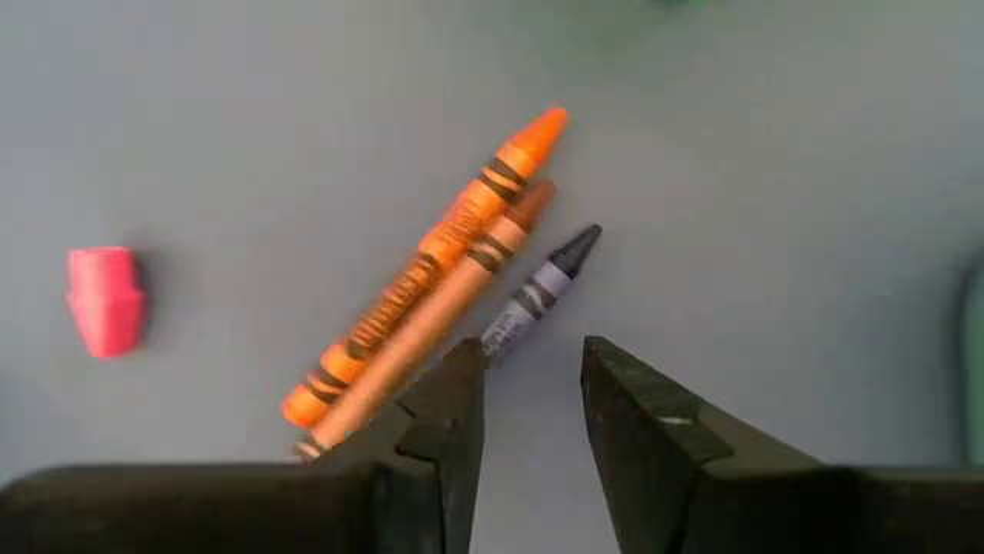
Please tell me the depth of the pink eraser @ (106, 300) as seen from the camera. 0.110 metres from the camera.
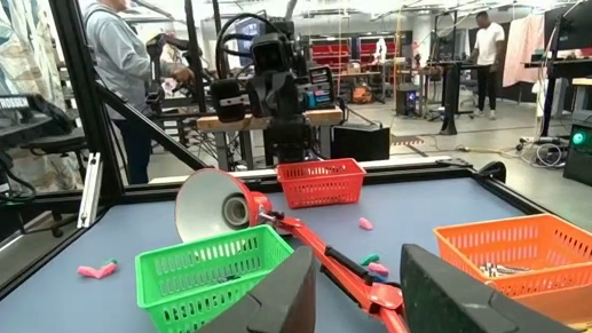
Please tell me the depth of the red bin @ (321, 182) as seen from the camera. 0.652 metres from the camera.
